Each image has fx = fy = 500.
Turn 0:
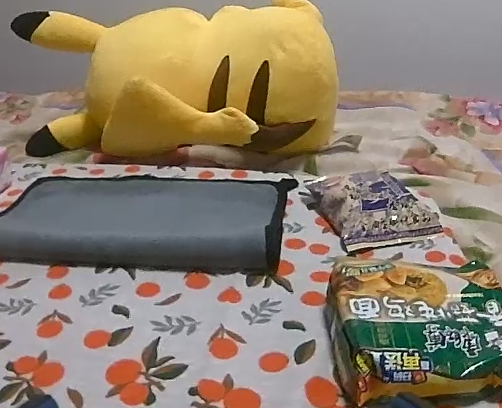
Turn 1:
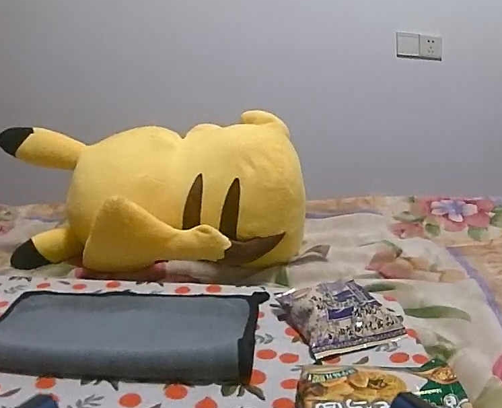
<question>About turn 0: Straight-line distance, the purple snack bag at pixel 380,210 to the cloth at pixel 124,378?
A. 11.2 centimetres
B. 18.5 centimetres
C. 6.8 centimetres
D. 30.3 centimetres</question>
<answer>D</answer>
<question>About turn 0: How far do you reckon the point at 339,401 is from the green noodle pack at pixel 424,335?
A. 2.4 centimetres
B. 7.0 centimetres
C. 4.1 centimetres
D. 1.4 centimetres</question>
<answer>B</answer>
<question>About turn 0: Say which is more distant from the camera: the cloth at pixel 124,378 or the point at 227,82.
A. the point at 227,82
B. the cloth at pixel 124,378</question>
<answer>A</answer>
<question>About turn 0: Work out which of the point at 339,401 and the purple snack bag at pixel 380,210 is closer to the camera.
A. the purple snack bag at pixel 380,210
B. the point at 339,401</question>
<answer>B</answer>
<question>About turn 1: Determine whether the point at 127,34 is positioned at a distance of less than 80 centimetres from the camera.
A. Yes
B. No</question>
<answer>B</answer>
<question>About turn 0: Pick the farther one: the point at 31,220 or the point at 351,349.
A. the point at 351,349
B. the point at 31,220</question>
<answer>B</answer>
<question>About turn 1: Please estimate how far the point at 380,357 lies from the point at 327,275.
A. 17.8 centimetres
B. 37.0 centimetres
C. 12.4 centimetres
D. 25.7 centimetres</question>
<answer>D</answer>
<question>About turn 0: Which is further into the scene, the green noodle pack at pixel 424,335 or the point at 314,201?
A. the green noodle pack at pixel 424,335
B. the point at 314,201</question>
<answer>B</answer>
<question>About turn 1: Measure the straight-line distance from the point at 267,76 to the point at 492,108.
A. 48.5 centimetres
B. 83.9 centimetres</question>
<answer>B</answer>
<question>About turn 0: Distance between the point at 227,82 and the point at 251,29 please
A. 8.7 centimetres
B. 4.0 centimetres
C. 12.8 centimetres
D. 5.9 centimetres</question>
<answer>A</answer>
